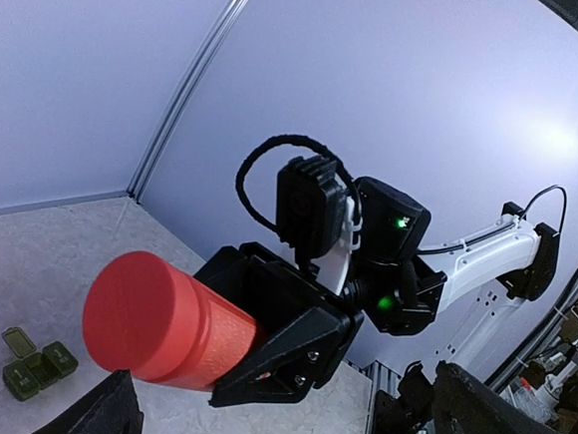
which one is more distant the point at 402,246 or the point at 157,281
Options: the point at 157,281 | the point at 402,246
Answer:
the point at 402,246
Let me check the distance from the point at 157,281 to the bottle located at 160,321. Give it in cm.
Answer:
1.5 centimetres
Say the depth of the bottle located at 160,321.
Options: 45.9 centimetres | 23.1 centimetres | 91.3 centimetres | 11.6 centimetres
Answer:
11.6 centimetres
How far is the point at 335,322 located from the point at 386,19?
Options: 14.8 centimetres | 152.2 centimetres | 69.9 centimetres | 32.1 centimetres
Answer:
69.9 centimetres
Looking at this photo, what's the depth of the point at 335,322?
Options: 18.6 centimetres | 11.7 centimetres
Answer:
18.6 centimetres
